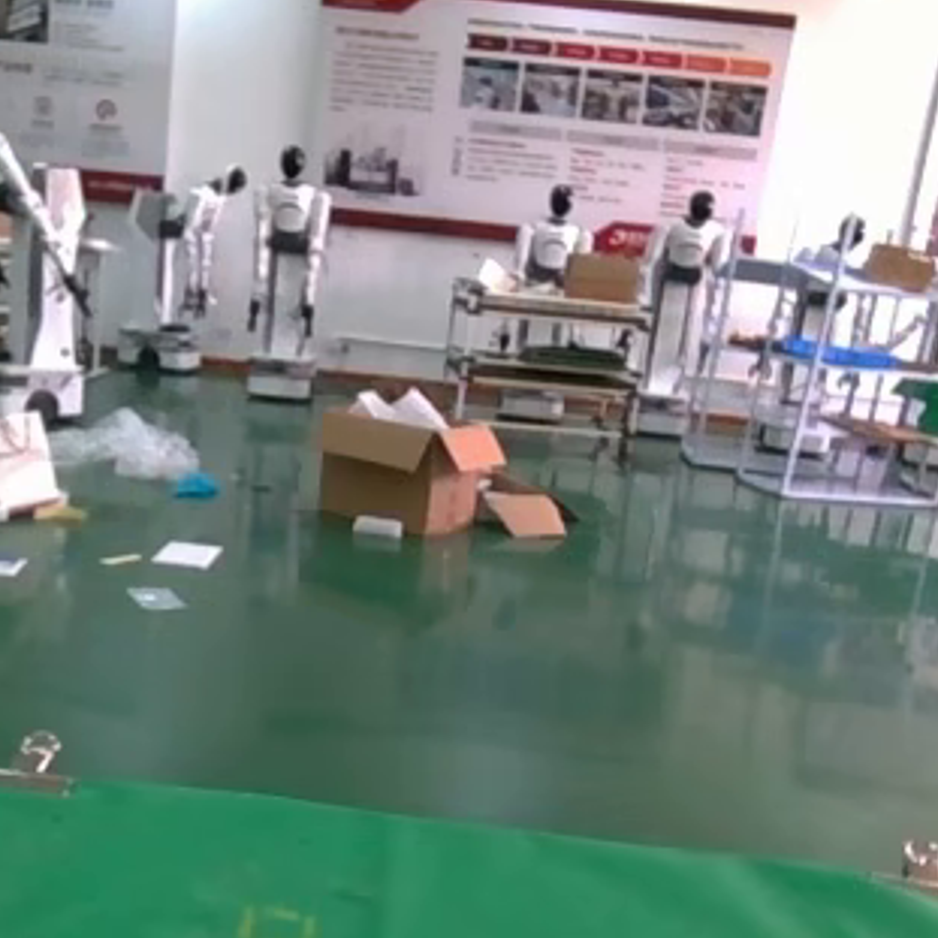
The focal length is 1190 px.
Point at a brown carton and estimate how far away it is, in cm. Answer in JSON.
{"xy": [387, 469], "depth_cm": 419.6}
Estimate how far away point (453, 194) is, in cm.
692.4
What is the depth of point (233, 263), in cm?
729.5
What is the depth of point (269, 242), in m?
6.56
